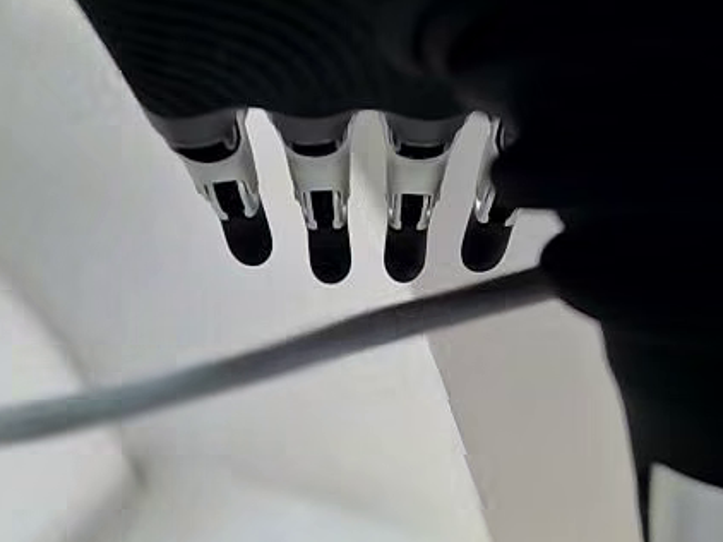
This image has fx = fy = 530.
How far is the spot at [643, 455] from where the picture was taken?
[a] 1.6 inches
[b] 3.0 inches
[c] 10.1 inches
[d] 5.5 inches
[b]
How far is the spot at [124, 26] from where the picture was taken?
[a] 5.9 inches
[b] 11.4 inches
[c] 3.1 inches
[c]
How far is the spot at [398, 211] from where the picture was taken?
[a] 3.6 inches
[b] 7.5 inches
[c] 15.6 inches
[b]
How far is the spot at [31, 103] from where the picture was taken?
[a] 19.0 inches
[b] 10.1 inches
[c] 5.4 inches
[b]
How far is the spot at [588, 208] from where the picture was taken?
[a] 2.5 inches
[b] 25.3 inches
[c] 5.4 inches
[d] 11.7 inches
[a]
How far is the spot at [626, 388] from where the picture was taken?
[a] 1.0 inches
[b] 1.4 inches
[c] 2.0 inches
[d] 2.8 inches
[d]
